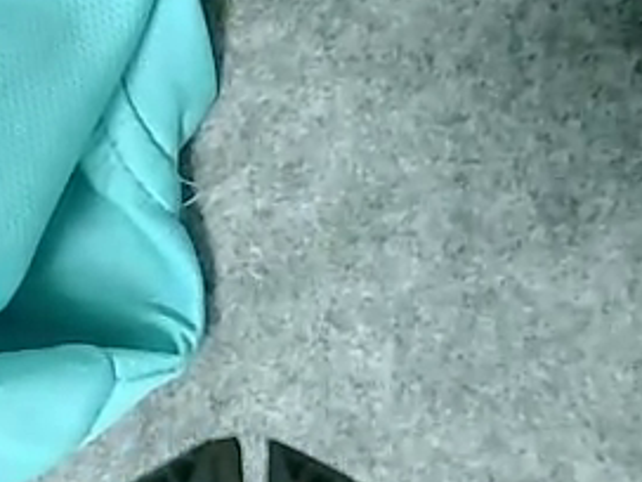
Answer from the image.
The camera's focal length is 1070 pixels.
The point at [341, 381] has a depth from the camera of 7.3 inches.
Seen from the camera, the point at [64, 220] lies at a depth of 6.8 inches.
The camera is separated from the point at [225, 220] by 7.2 inches.
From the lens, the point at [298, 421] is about 7.4 inches away.
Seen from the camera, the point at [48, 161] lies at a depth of 6.4 inches.
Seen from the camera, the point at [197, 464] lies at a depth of 5.1 inches.
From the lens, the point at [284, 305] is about 7.3 inches away.
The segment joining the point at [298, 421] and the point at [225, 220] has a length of 1.5 inches.
